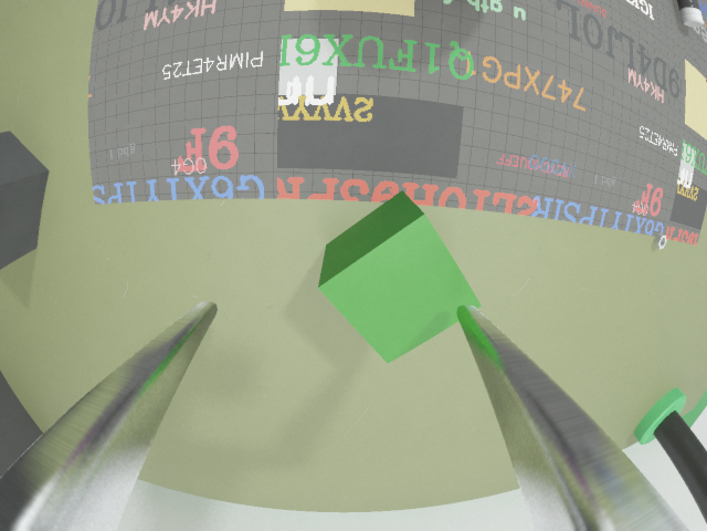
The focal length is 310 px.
Which is more close to camera, the block at x=394, y=279 or the nut at x=660, y=240? Answer: The block is nearer.
In the actual world, the block at x=394, y=279 is how far from the nut at x=660, y=240 in mm? Answer: That's roughly 197 millimeters.
Find the distance between the spot at x=679, y=208 and the camera. I need it in mm. Answer: Depth: 131 millimeters.
Which of these two is further from the camera: the spot at x=284, y=259, the spot at x=285, y=358? Answer: Probably the spot at x=285, y=358.
Using depth, how far is the spot at x=181, y=69 from the spot at x=629, y=174 in mm? Answer: Estimated: 241 millimeters.
Estimate the camera's range to the spot at x=629, y=174. I need it in mm. Answer: I'd estimate 124 millimeters.
